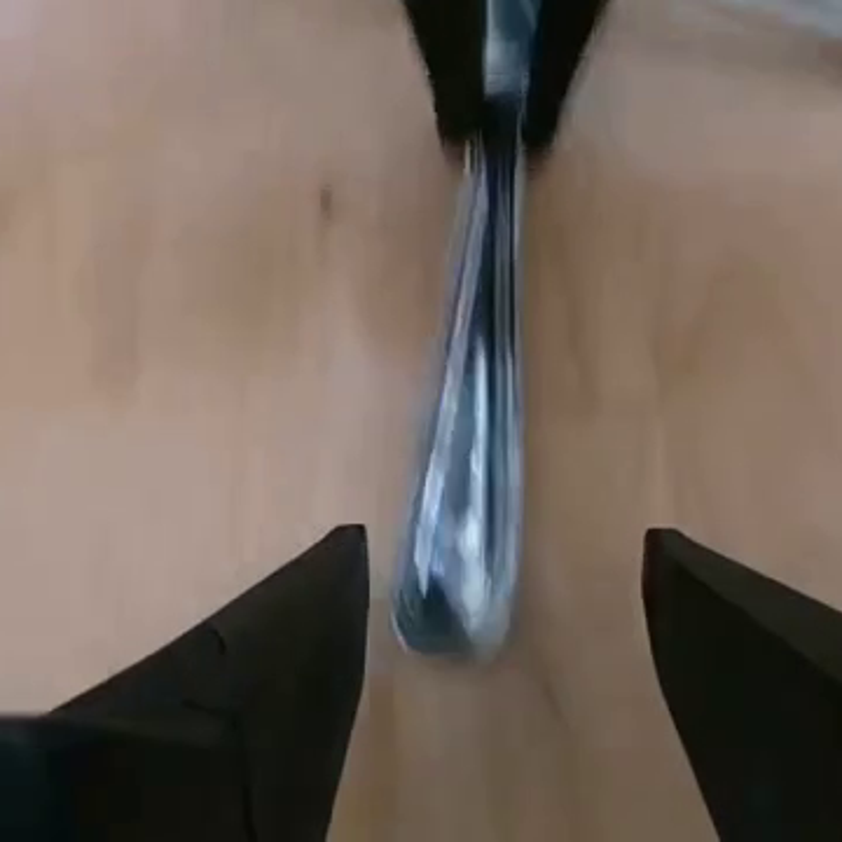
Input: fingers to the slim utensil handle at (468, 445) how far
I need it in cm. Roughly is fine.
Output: It's 2 cm.
